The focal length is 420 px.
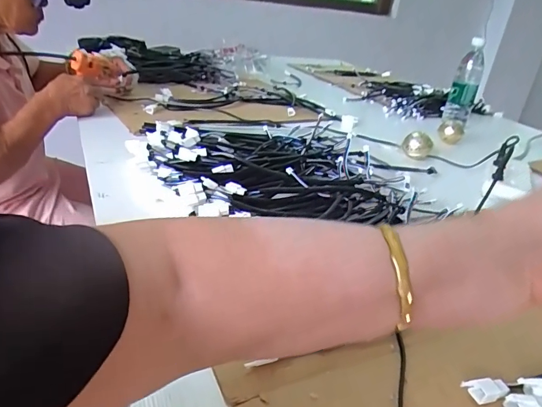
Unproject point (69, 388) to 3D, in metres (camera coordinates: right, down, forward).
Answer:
(-0.095, 0.087, 0.195)

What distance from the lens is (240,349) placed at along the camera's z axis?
0.22m

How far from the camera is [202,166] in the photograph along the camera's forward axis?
2.052 feet

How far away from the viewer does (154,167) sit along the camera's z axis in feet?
1.97

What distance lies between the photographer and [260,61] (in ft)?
5.03

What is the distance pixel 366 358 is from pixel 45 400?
257 mm

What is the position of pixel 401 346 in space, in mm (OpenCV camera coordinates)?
(117, 128, 373)

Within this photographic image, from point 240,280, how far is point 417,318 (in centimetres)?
9.8

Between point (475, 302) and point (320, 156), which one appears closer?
point (475, 302)

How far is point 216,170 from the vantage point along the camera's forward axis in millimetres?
626

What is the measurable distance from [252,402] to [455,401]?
0.530 ft

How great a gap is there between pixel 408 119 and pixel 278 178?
723 millimetres

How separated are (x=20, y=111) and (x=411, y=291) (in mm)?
807

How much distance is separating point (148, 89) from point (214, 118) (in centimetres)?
30.7

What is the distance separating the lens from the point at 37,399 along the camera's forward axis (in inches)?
7.58

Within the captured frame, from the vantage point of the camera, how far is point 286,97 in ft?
3.75

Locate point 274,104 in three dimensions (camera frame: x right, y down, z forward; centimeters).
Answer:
(1.0, -26.6, 111.4)

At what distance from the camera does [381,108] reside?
128.5 centimetres

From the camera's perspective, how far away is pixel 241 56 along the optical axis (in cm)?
151.6

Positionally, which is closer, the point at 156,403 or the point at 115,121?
the point at 156,403

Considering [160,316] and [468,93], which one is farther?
[468,93]

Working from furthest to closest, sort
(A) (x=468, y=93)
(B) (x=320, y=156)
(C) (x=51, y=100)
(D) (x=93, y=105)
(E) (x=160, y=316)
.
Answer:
(A) (x=468, y=93) > (D) (x=93, y=105) > (C) (x=51, y=100) > (B) (x=320, y=156) > (E) (x=160, y=316)

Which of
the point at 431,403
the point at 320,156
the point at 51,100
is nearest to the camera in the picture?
the point at 431,403
